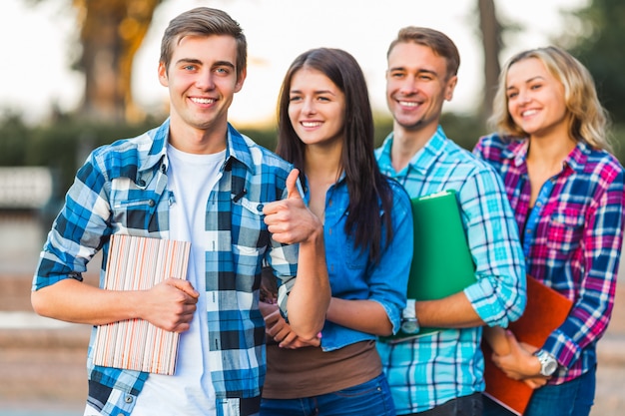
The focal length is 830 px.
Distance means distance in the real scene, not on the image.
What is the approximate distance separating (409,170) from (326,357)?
72 cm

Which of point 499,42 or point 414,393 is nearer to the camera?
point 414,393

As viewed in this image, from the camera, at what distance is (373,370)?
2.27 m

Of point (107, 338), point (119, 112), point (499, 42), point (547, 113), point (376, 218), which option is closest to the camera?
point (107, 338)

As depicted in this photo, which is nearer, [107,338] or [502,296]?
[107,338]

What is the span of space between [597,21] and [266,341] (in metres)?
22.8

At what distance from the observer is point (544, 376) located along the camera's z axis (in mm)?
2555

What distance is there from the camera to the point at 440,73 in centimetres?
269

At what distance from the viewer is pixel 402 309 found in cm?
240

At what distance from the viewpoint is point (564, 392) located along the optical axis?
2611 millimetres

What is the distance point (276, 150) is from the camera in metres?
2.53

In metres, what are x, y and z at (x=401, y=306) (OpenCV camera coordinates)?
(0.25, 0.28, 2.32)

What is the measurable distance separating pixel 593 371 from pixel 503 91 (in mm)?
1009

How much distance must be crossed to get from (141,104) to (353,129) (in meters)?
19.0

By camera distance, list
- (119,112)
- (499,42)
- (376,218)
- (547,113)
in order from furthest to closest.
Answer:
(119,112) > (499,42) > (547,113) > (376,218)

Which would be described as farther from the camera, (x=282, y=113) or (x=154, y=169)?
(x=282, y=113)

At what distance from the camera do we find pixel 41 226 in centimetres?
1152

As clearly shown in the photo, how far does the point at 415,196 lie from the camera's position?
2590 millimetres

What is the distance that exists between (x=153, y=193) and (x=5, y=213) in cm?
1498

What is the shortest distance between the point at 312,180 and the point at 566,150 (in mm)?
912

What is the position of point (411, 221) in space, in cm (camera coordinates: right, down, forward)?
(29, 4, 238)

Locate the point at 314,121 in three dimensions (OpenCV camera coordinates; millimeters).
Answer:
(7, -251, 2389)

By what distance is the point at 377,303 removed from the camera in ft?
7.40
